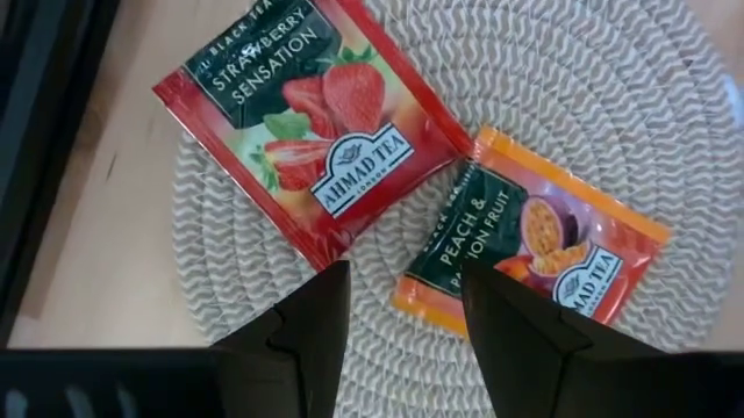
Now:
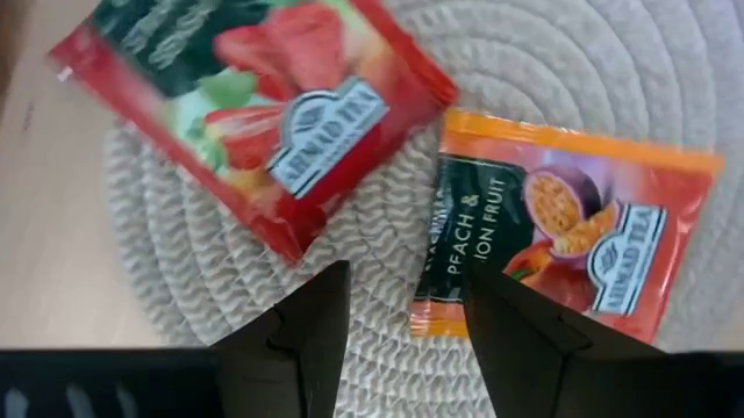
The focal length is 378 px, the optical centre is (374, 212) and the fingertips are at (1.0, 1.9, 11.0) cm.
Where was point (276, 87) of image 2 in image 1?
[325, 127]
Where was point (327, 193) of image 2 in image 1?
[357, 215]
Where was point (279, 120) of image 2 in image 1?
[325, 153]
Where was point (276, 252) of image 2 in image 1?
[309, 262]
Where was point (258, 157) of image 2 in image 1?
[305, 181]
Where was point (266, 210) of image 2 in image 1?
[306, 225]
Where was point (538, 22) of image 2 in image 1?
[535, 89]
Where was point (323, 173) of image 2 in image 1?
[356, 199]
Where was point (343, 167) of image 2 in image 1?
[372, 196]
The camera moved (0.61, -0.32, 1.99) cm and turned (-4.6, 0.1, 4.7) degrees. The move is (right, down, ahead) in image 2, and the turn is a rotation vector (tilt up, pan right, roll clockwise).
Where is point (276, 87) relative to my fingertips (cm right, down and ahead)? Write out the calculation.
Match in image 1: (325, 127)
Lens distortion: small
Corrected for the turn = (325, 127) rotated by (4.6, -0.1, -4.7) degrees = (315, 99)
Shift in x = 315 − 276 = 39 px
Pixels from centre = 315 − 374 = -59 px
Depth = (focal length × move right − pixels from centre × move ahead) ÷ shift = (378 × 0.61 − (-59) × 1.99) ÷ 39 = (230.58 − (-117.41)) ÷ 39 = 347.99 ÷ 39 = 8.9 cm
Right of the camera = (x − centre x) × depth ÷ focal length = (276 − 374) × 8.9 ÷ 378 = -2.3 cm
Down from the camera = (y − centre y) × depth ÷ focal length = (87 − 212) × 8.9 ÷ 378 = -2.9 cm
Offset = (right, down, depth) − fingertips = (-2.3, -2.9, 8.9) − (1.0, 1.9, 11.0) = (-3.3, -4.8, -2.1) cm
Would closing now pinch that exact spot? no
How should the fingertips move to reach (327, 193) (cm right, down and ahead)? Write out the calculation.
Match in image 1: (357, 215)
Lens distortion: small
Corrected for the turn = (357, 215) rotated by (4.6, -0.1, -4.7) degrees = (355, 186)
Shift in x = 355 − 327 = 28 px
Pixels from centre = 355 − 374 = -19 px
Depth = (focal length × move right − pixels from centre × move ahead) ÷ shift = (378 × 0.61 − (-19) × 1.99) ÷ 28 = (230.58 − (-37.81)) ÷ 28 = 268.39 ÷ 28 = 9.6 cm
Right of the camera = (x − centre x) × depth ÷ focal length = (327 − 374) × 9.6 ÷ 378 = -1.2 cm
Down from the camera = (y − centre y) × depth ÷ focal length = (193 − 212) × 9.6 ÷ 378 = -0.5 cm
Offset = (right, down, depth) − fingertips = (-1.2, -0.5, 9.6) − (1.0, 1.9, 11.0) = (-2.2, -2.4, -1.4) cm
Would closing now pinch that exact spot? no
